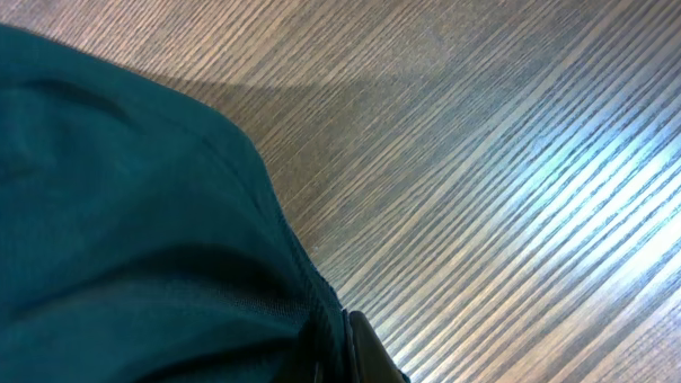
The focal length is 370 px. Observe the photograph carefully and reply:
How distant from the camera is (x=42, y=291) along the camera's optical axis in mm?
212

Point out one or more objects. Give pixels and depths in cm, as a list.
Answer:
- dark cloth (120, 216): 21.2 cm

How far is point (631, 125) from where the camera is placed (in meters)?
0.196

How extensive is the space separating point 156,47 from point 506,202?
8.23 inches

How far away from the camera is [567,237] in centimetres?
20.3

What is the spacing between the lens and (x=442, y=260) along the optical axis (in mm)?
205

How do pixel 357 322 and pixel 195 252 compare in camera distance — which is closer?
pixel 357 322

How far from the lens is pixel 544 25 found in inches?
7.54

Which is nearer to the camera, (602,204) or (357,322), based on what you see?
(357,322)

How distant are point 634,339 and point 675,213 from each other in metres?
0.076

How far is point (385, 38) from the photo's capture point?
0.194 m

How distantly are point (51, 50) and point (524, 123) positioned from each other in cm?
26.1

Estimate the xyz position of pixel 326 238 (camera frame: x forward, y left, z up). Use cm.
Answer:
(20.6, 0.8, -2.6)

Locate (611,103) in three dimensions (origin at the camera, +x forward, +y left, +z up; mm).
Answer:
(195, -147, 48)

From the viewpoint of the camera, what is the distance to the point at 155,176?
0.211m

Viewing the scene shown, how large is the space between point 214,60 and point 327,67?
2.40 inches

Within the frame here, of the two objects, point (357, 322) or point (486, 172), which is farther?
point (486, 172)

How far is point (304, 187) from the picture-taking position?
7.99 inches
